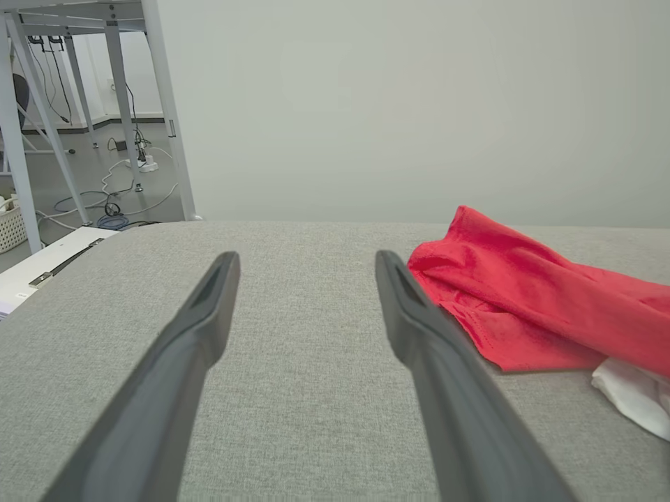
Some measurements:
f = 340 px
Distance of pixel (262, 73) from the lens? About 592 mm
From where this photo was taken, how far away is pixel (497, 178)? About 700 mm
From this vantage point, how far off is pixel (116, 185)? About 1601 mm
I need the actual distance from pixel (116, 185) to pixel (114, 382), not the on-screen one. About 1717 mm
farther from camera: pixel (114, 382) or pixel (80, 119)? Pixel (80, 119)
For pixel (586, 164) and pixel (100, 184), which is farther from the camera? Pixel (100, 184)
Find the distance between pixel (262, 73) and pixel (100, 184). About 1477 mm
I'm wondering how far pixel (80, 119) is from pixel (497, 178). About 2903 mm
